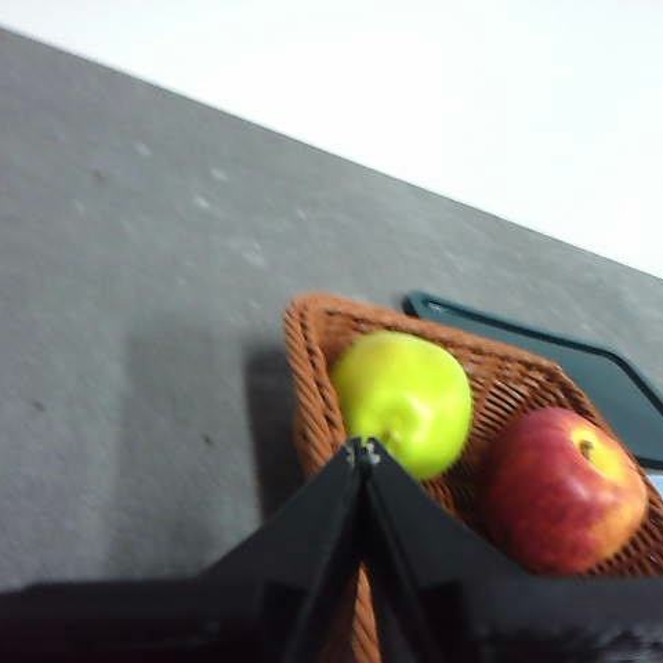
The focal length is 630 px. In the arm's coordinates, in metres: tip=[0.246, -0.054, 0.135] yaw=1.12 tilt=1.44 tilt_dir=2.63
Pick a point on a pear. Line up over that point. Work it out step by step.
Pear: pixel (405, 398)
Going straight down, the gripper lands: below the picture
Error right in the picture ≈ 0.046 m
Error up in the picture ≈ 0.117 m
Picture right, in the arm's axes = (cos(yaw), sin(yaw)) = (cos(1.12), sin(1.12)) = (0.436, 0.900)
Picture up, in the arm's axes = (-sin(yaw), cos(yaw)) = (-0.900, 0.436)
Move = error right · picture right + error up · picture up = 0.046 · (0.436, 0.900) + 0.117 · (-0.900, 0.436) = (-0.085, 0.092) m
Goal = tip + move = (0.246, -0.054) + (-0.085, 0.092) = (0.161, 0.038) m
Length of the move = √((-0.085)² + 0.092²) = 0.125 m
Lined up already (within 0.02 m)? 0.125 ≥ 0.02, so no
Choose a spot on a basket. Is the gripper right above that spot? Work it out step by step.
Basket: pixel (311, 365)
Going straight down, the gripper lands: below the picture
Error right in the picture ≈ 0.006 m
Error up in the picture ≈ 0.133 m
Picture right, in the arm's axes = (cos(yaw), sin(yaw)) = (cos(1.12), sin(1.12)) = (0.436, 0.900)
Picture up, in the arm's axes = (-sin(yaw), cos(yaw)) = (-0.900, 0.436)
Move = error right · picture right + error up · picture up = 0.006 · (0.436, 0.900) + 0.133 · (-0.900, 0.436) = (-0.117, 0.063) m
Goal = tip + move = (0.246, -0.054) + (-0.117, 0.063) = (0.129, 0.009) m
Length of the move = √((-0.117)² + 0.063²) = 0.133 m
Lined up (within 0.02 m)? 0.133 ≥ 0.02, so no
